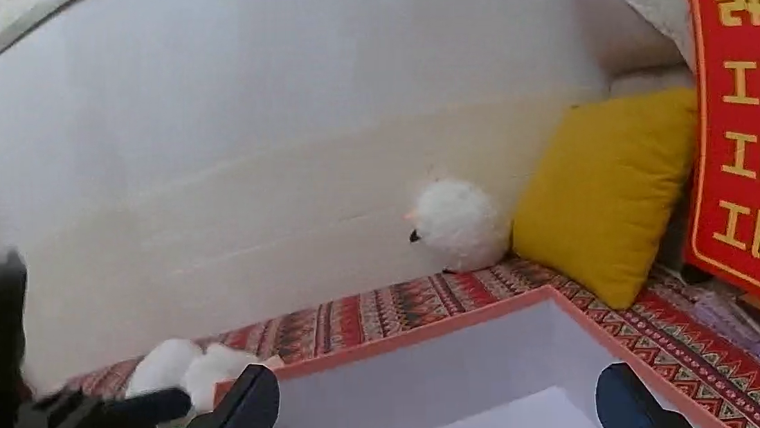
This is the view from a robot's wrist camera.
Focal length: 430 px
Operator: Can you tell me whether the small plush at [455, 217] or the yellow cushion at [605, 186] is smaller in real life?
Robot: the small plush
Operator: In terms of the image's left and right, which way does the small plush go to reach the yellow cushion at [605, 186]?
Robot: right
